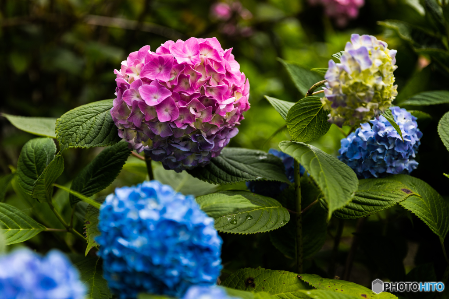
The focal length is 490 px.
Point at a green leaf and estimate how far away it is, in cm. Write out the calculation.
Position in the image: (241, 167)
Edges: (187, 170), (283, 165)
Span in the image = sqrt((283 - 187)^2 + (170 - 165)^2) = 96 px
Actual span ≈ 13.5 cm
Depth = focal length * actual span / span in the image = 490 * 13.5 / 96 = 68.9 cm
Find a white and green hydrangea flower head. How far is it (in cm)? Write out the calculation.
Position in the image: (360, 81)
Edges: (340, 126), (379, 40)
Span in the image = sqrt((379 - 340)^2 + (126 - 40)^2) = 94 px
Actual span ≈ 10.5 cm
Depth = focal length * actual span / span in the image = 490 * 10.5 / 94 = 54.7 cm
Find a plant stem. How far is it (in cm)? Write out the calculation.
Position in the image: (298, 219)
Edges: (295, 160), (300, 273)
Span in the image = sqrt((300 - 295)^2 + (273 - 160)^2) = 113 px
Actual span ≈ 15.2 cm
Depth = focal length * actual span / span in the image = 490 * 15.2 / 113 = 65.9 cm
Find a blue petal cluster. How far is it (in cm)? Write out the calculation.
Position in the image: (383, 146)
Edges: (344, 162), (419, 131)
Span in the image = sqrt((419 - 344)^2 + (162 - 131)^2) = 81 px
Actual span ≈ 11.4 cm
Depth = focal length * actual span / span in the image = 490 * 11.4 / 81 = 69.0 cm
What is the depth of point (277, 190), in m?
0.712
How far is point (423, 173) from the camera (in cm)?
80.5
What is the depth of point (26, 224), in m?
0.625
